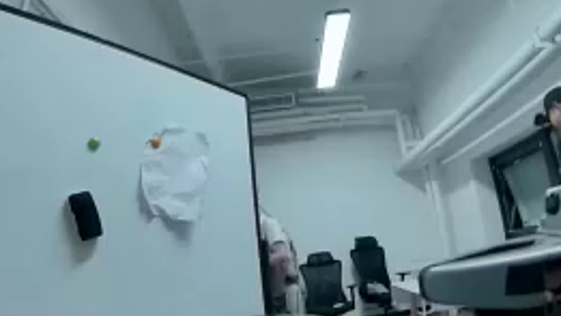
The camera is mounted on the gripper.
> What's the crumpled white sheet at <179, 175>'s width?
approx. 18.2 centimetres
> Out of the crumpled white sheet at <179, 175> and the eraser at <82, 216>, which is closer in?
the eraser
